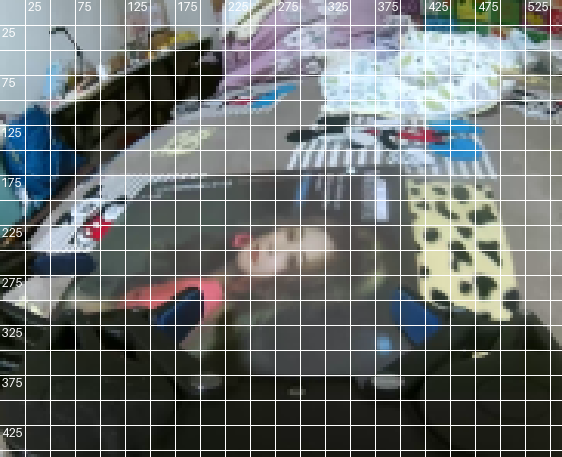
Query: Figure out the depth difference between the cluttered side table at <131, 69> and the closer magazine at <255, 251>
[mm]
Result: 947 mm
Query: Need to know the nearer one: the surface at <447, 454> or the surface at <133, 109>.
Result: the surface at <447, 454>
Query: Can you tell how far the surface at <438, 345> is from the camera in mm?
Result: 66 mm
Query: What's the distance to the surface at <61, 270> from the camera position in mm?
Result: 204 mm
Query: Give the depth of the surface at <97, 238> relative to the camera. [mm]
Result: 470 mm
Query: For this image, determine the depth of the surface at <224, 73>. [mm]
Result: 1252 mm
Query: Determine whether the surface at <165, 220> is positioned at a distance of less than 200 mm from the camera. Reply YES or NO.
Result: NO
